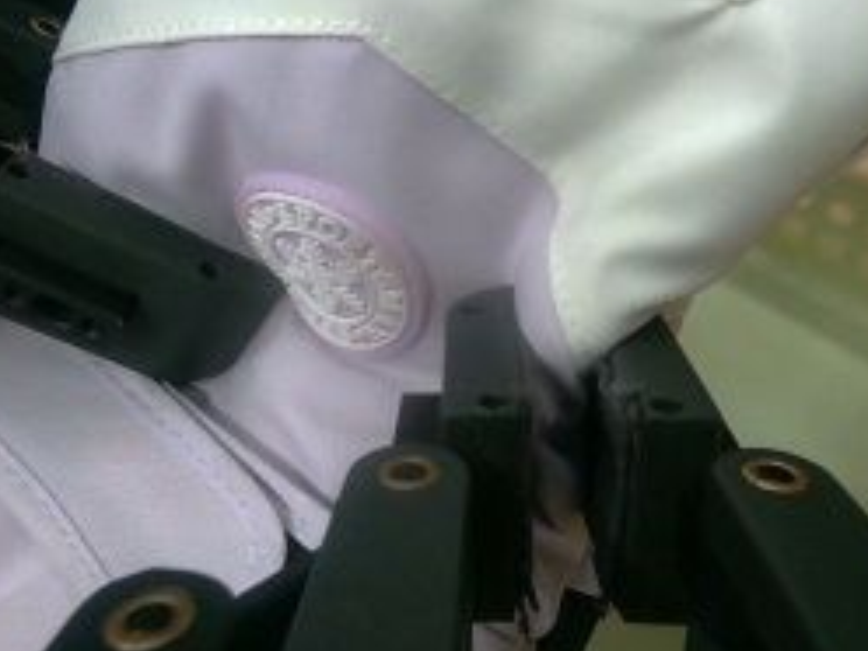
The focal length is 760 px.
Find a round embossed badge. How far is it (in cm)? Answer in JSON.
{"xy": [351, 281], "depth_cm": 9.7}
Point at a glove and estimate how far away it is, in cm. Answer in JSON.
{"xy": [449, 103], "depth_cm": 8.6}
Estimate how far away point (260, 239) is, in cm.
9.9
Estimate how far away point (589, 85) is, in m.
0.083
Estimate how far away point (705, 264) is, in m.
0.090
